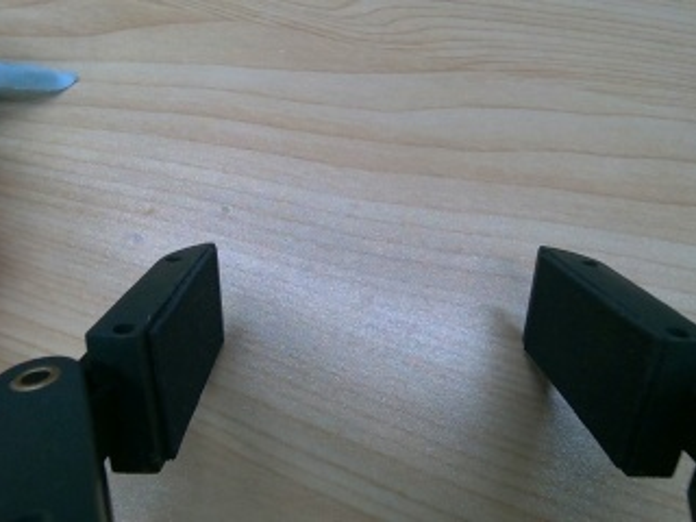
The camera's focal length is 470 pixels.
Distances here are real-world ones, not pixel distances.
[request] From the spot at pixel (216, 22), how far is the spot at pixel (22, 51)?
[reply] ~6.2 centimetres
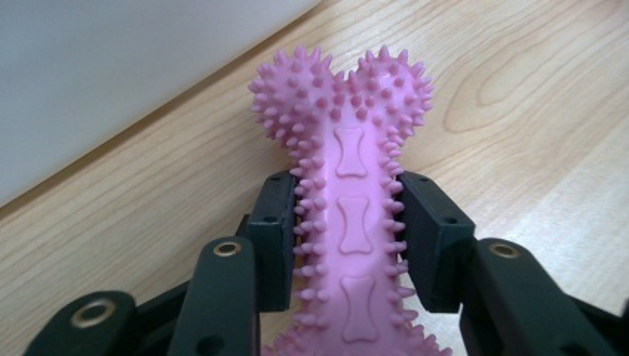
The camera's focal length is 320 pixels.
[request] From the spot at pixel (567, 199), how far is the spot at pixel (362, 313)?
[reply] ~11.6 centimetres
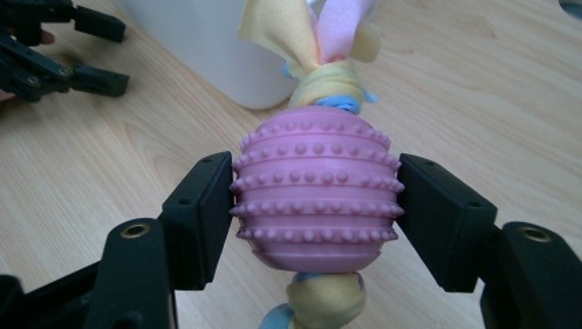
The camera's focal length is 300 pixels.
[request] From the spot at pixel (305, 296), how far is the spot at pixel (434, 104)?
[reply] ~21.7 centimetres
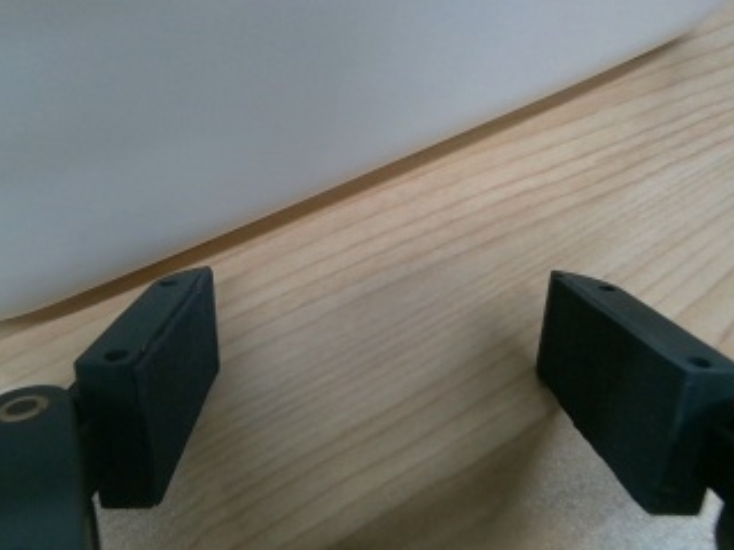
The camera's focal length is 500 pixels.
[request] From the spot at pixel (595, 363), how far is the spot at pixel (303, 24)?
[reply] ~7.0 centimetres
